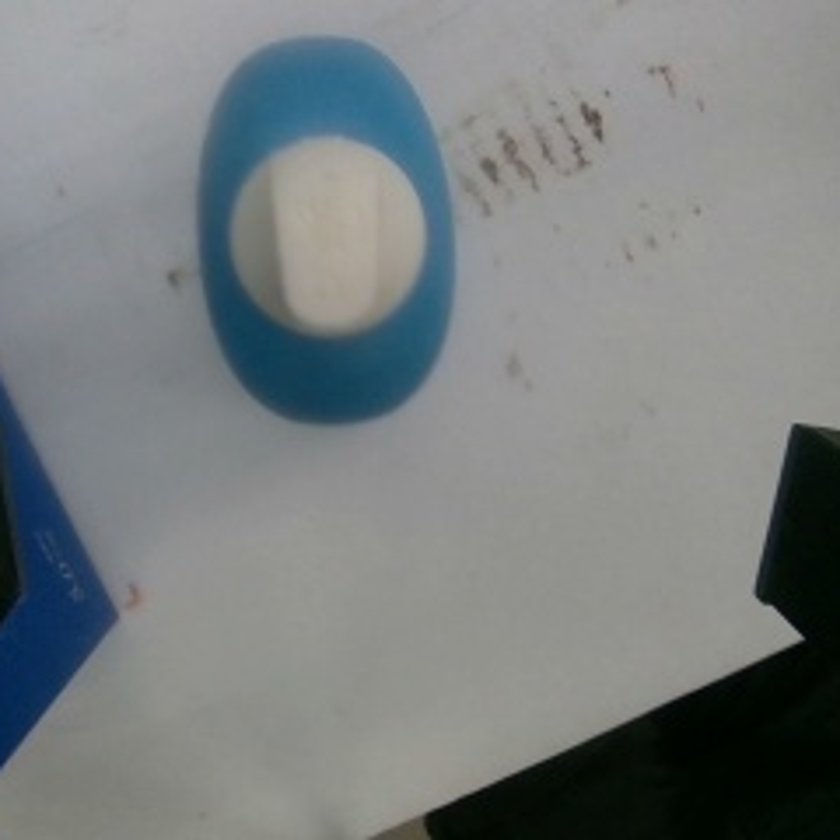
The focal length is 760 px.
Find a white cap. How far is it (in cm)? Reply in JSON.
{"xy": [327, 239], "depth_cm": 11.7}
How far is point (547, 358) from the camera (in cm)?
31.4
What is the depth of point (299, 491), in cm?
32.0
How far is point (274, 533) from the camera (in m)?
0.322
